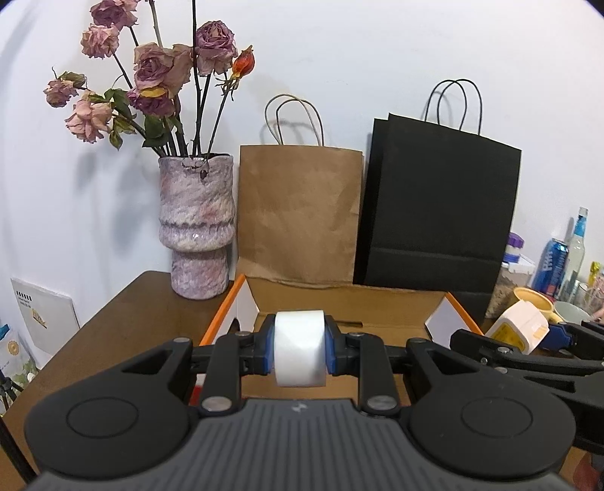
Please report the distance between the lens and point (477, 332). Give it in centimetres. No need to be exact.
31 cm

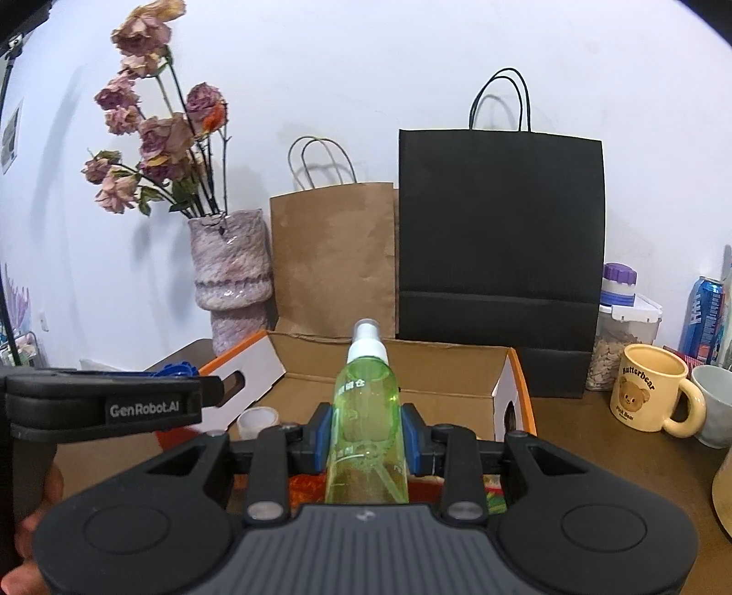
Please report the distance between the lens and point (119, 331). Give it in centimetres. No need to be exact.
80 cm

